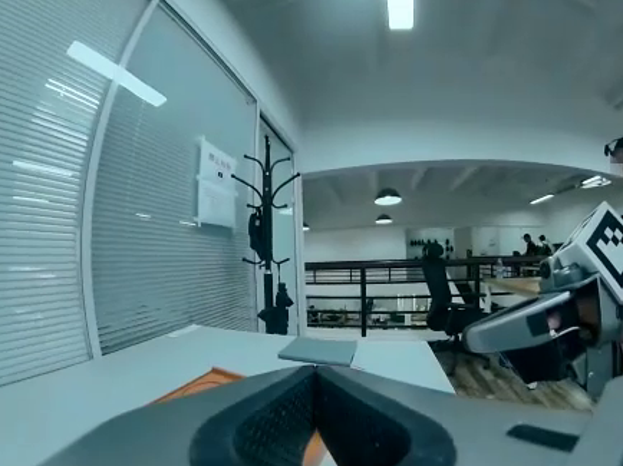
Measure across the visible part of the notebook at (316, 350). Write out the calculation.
True size ≈ 22.4 cm
Opposite edges: (283, 349), (355, 353)
Size in the image = √((355 - 283)² + (353 - 349)²) = 72 px
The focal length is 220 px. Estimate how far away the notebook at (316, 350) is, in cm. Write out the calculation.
Depth = focal length · true size / size in the image = 220 · 22.4 / 72 = 68.4 cm
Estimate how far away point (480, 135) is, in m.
2.032
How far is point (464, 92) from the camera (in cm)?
202.4
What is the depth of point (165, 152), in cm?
81.5
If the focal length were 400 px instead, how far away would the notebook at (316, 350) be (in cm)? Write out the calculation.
Depth = focal length · true size / size in the image = 400 · 22.4 / 72 = 124.4 cm
